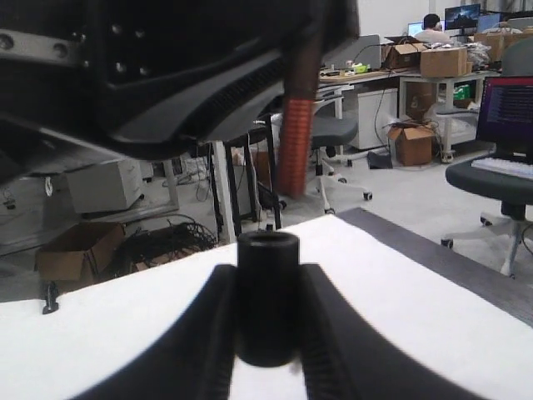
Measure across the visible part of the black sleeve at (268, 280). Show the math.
Real span ≈ 3.5 cm
Edges: (268, 231), (268, 367)
Span in the image = 367 - 231 = 136 px
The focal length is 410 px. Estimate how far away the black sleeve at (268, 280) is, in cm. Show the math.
Depth = focal length * real span / span in the image = 410 * 3.5 / 136 = 10.6 cm
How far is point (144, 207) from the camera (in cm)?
295.9
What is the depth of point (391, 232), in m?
0.74
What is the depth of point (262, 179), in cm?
266.1
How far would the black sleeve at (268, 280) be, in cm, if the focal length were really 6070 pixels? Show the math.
Depth = focal length * real span / span in the image = 6070 * 3.5 / 136 = 156.2 cm
